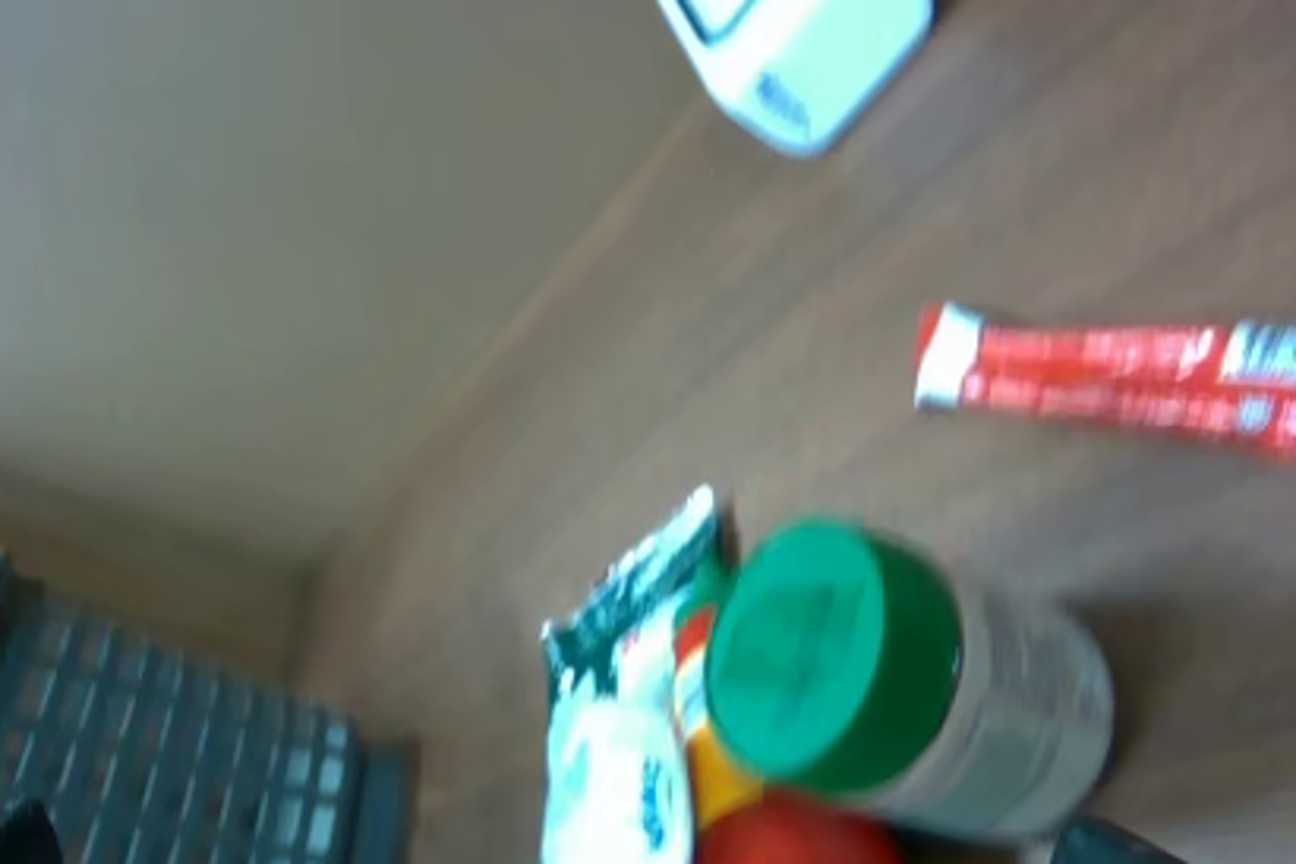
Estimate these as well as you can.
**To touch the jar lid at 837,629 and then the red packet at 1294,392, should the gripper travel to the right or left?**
Right.

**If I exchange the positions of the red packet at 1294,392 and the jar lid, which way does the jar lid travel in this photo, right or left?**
Right.

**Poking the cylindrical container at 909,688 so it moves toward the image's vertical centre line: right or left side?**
Right.

